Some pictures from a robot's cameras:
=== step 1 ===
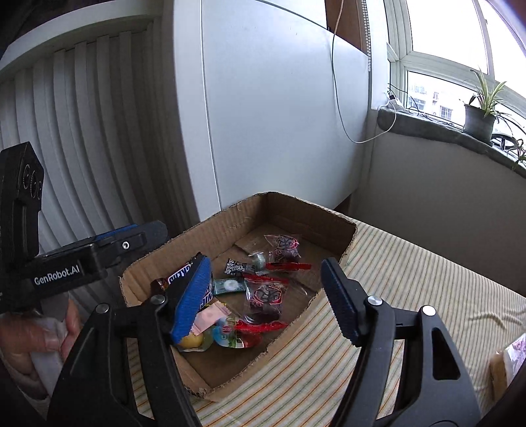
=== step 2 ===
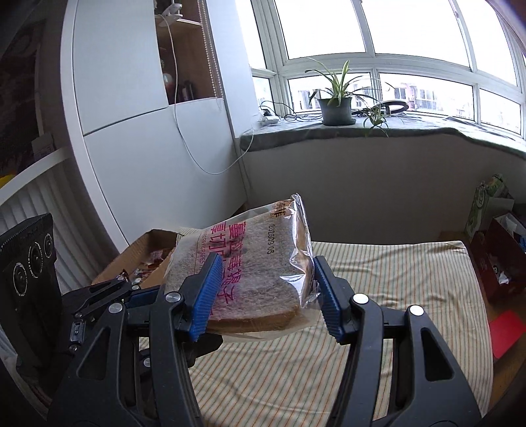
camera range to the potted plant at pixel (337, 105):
691 millimetres.
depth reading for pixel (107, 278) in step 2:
380 millimetres.
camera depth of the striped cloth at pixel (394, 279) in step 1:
229 millimetres.
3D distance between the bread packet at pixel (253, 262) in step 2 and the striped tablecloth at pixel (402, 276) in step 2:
339 millimetres.
